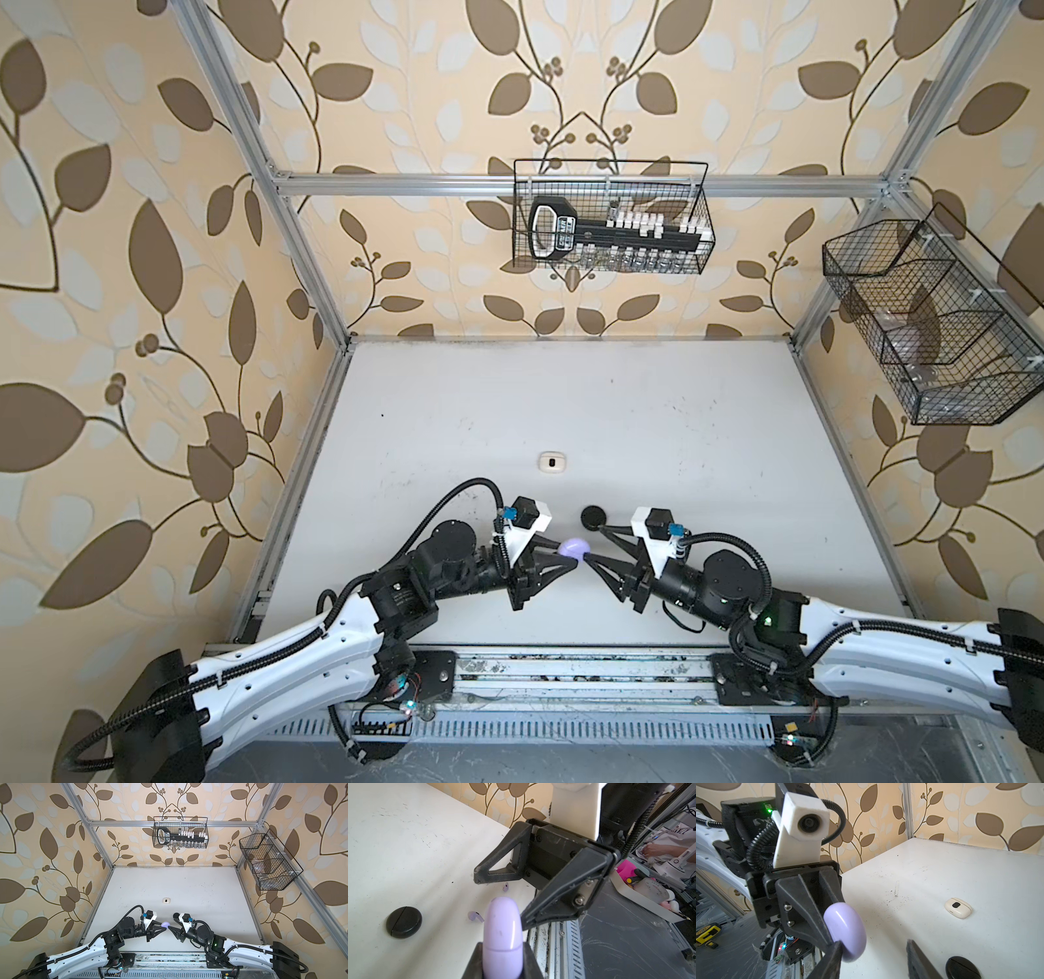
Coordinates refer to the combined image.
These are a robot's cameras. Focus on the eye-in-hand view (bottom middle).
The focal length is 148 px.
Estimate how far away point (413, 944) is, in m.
0.23
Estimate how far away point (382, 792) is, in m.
0.51
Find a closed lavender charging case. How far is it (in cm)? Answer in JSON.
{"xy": [502, 941], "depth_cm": 6.8}
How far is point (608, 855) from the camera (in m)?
0.12
